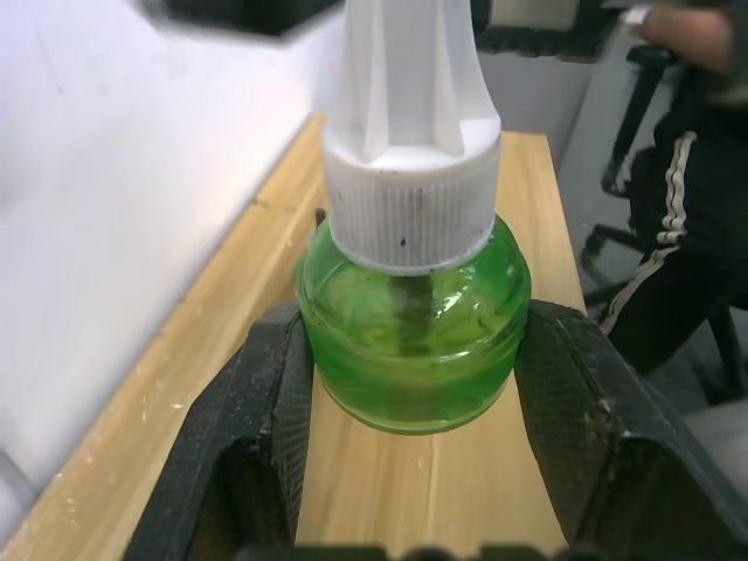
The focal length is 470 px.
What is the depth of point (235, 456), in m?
0.058
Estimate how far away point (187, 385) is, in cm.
28.5
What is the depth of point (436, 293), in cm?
7.0
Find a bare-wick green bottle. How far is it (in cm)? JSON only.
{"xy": [414, 275], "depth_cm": 6.9}
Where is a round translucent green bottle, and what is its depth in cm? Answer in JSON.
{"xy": [416, 351], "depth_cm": 7.3}
